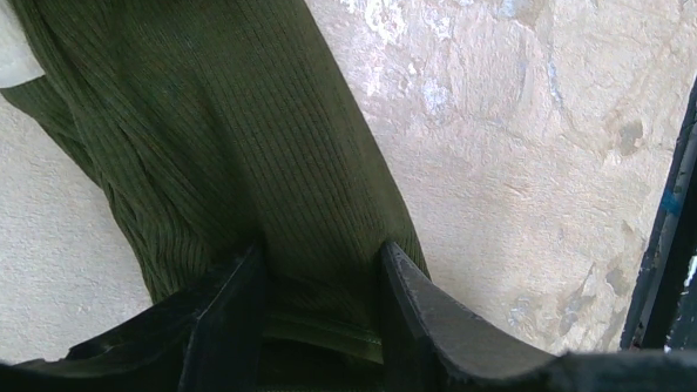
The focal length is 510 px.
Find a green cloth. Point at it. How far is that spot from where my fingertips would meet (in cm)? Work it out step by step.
Where the fingertips would meet: pixel (321, 249), depth: about 14.8 cm
Green cloth: pixel (189, 98), depth: about 12.2 cm
Ahead = object depth - fingertip depth = 12.2 - 14.8 = -2.6 cm
Right of the fingertips: about -3.1 cm
Down from the fingertips: about -4.1 cm
Total distance = sqrt(ahead^2 + right^2 + down^2) = sqrt((-2.6)^2 + (-3.1)^2 + (-4.1)^2) = 5.8 cm
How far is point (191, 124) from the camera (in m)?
0.12
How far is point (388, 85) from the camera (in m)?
0.15
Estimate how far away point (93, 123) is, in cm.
12.0
